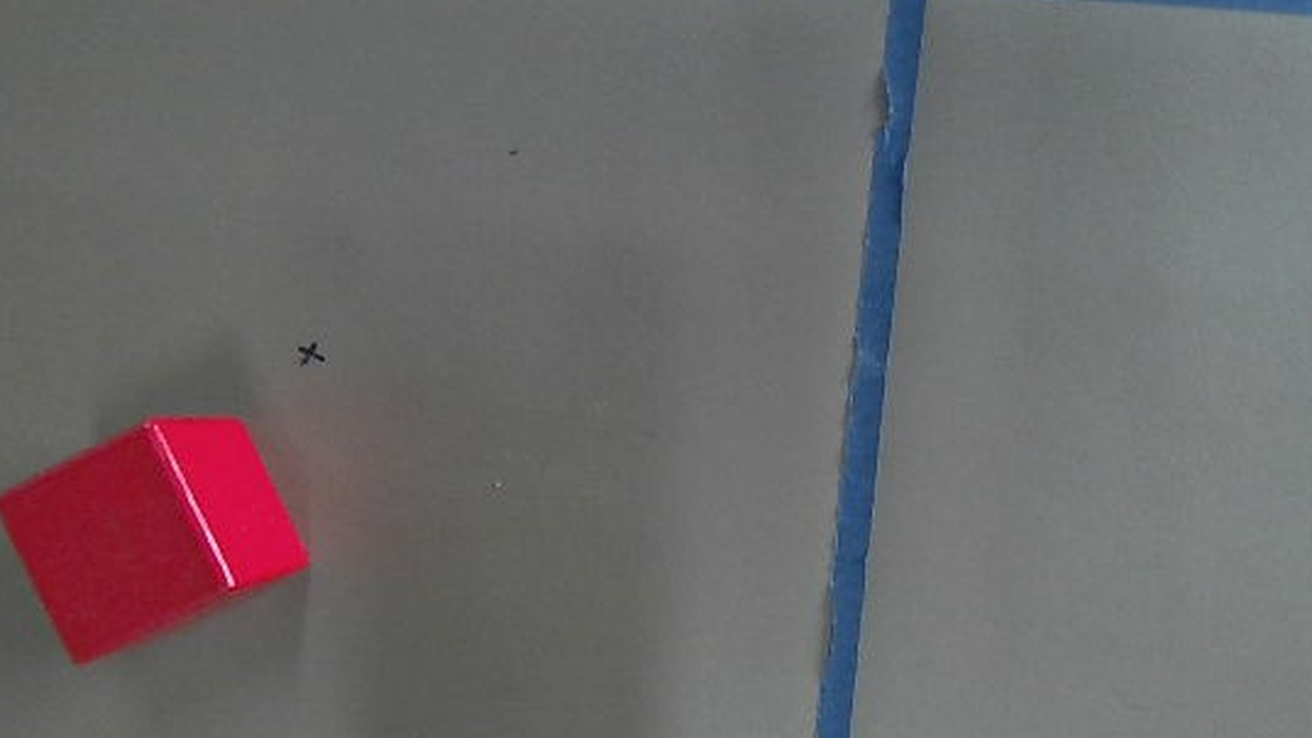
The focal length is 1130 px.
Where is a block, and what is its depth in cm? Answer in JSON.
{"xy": [164, 521], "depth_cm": 28.8}
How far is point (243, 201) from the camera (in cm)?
33.2
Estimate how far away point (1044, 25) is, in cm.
31.4
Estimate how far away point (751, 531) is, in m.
0.328
